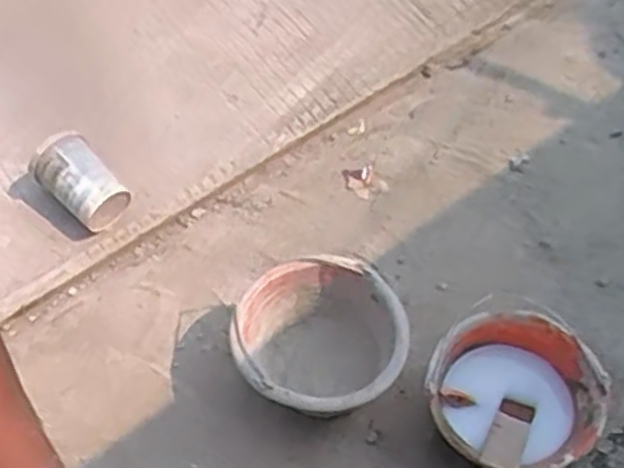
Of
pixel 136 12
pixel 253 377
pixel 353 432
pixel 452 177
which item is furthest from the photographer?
pixel 136 12

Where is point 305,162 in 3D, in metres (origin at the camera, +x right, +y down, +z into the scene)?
(-0.015, -0.135, 1.626)

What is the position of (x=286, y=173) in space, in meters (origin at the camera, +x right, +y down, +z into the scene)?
(-0.051, -0.115, 1.619)

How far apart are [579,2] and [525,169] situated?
525 mm

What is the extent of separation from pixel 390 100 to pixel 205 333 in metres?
0.626

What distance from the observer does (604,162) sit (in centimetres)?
163.0

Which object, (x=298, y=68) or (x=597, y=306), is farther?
(x=298, y=68)

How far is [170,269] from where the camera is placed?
4.844 ft

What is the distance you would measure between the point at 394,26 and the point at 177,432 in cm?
97.8

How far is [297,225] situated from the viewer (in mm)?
1526

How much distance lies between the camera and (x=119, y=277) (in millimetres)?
1459

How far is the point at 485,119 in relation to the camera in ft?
5.521

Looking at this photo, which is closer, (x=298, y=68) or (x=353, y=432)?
(x=353, y=432)

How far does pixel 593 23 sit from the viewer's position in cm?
186.9

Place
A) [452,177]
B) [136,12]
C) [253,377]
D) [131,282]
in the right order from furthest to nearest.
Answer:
1. [136,12]
2. [452,177]
3. [131,282]
4. [253,377]

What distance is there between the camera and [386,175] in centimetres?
159.9

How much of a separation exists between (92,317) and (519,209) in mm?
786

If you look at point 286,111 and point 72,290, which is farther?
point 286,111

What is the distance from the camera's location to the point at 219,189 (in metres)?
1.554

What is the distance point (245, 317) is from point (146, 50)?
771 mm

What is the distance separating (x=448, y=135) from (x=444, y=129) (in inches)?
0.68

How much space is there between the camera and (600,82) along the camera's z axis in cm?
173.2

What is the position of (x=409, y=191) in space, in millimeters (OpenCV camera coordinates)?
(178, -75, 1572)
